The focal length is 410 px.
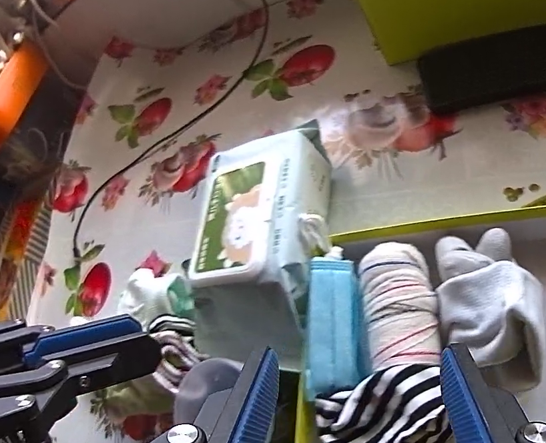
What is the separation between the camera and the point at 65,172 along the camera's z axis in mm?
559

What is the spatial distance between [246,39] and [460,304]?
478mm

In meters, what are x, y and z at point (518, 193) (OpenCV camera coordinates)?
(0.165, -0.022, 0.243)

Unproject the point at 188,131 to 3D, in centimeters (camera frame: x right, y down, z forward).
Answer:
(-10.7, -11.1, 49.4)

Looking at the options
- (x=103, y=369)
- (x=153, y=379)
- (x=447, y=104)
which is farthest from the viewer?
(x=447, y=104)

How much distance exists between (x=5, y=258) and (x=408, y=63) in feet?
2.60

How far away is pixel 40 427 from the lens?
109 mm

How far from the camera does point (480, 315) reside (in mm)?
182

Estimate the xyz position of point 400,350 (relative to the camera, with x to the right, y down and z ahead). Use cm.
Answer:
(6.4, 6.7, 19.8)

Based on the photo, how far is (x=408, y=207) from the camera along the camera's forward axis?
285 millimetres

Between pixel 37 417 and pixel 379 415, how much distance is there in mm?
165

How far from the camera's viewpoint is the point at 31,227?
663 millimetres

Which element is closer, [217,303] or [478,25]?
[217,303]

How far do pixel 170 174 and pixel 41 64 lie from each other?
42.2cm

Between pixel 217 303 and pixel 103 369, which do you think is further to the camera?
pixel 217 303

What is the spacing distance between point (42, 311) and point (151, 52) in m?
0.44

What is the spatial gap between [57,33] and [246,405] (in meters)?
0.74

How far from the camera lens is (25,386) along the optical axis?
0.12 meters

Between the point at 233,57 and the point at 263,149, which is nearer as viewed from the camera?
the point at 263,149

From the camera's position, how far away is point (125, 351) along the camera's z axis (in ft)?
0.53

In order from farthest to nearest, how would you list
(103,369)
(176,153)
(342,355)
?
(176,153) → (342,355) → (103,369)

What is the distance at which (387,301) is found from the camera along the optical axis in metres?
0.21

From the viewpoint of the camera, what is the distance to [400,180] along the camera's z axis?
0.30 meters
